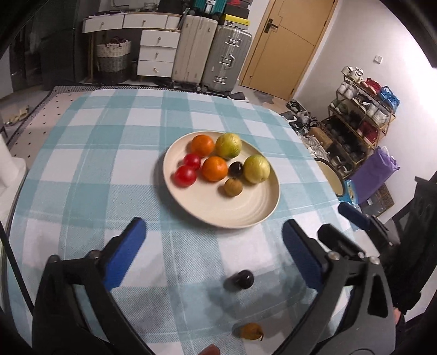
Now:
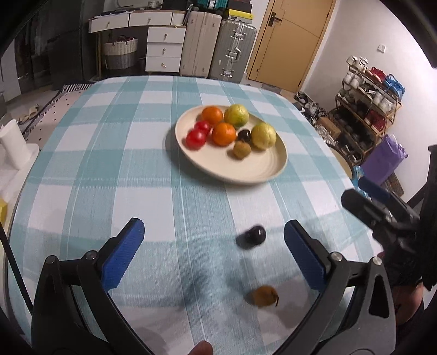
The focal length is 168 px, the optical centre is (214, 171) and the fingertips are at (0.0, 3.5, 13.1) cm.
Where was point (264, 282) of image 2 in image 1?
[251, 319]
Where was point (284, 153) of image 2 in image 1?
[277, 187]
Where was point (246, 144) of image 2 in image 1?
[237, 182]
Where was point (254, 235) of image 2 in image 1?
[242, 280]
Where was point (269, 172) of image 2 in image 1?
[261, 210]
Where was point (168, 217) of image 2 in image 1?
[158, 262]
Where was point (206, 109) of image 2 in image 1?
[197, 137]
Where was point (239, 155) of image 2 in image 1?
[230, 193]
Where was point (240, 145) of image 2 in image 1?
[231, 183]
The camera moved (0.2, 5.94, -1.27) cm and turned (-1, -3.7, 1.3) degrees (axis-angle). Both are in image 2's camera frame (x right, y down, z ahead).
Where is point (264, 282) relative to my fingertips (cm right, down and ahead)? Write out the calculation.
In image 1: (251, 319)
Lens distortion: too large to triangulate
Estimated depth ≈ 17.4 cm
Right of the camera ≈ 6.5 cm
Down from the camera ≈ 14.3 cm
From the fingertips = (right, down, depth) − fingertips = (6.5, 14.3, 17.4) − (0.0, 3.5, 13.1) = (6.5, 10.8, 4.3) cm
Would the fingertips close on that exact spot? no
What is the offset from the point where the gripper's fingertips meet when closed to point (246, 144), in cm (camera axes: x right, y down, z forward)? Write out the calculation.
In image 1: (237, 182)
Lens distortion: small
Corrected for the turn = (237, 182) rotated by (1, 3.7, -1.3) degrees = (248, 179)
Disparity in y = 179 − 144 = 35 px
Pixels from centre = 179 − 171 = 8 px
Depth = (focal length × move down − pixels from centre × move ahead) / disparity = (168 × 5.94 − 8 × (-1.27)) / 35 = (997.92 − (-10.16)) / 35 = 1008.08 / 35 = 28.8 cm
Right of the camera = (x − centre x) × depth / focal length = (246 − 214) × 28.8 / 168 = 5.5 cm
Down from the camera = (y − centre y) × depth / focal length = (144 − 171) × 28.8 / 168 = -4.6 cm
From the fingertips = (right, down, depth) − fingertips = (5.5, -4.6, 28.8) − (0.0, 3.5, 13.1) = (5.5, -8.1, 15.7) cm
Would the fingertips close on that exact spot? no
